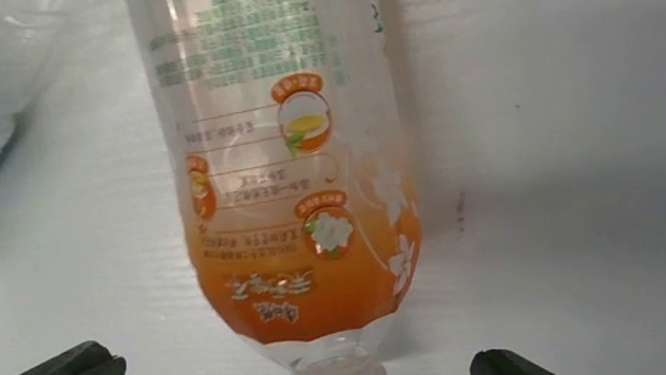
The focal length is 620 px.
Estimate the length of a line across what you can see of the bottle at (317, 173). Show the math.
True size ≈ 6.1 cm
Edge pixels: (182, 207), (409, 151)
Size in the image = √((409 − 182)² + (207 − 151)²) = 234 px
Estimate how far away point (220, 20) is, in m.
0.14
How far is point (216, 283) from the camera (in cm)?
15.8
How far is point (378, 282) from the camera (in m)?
0.16
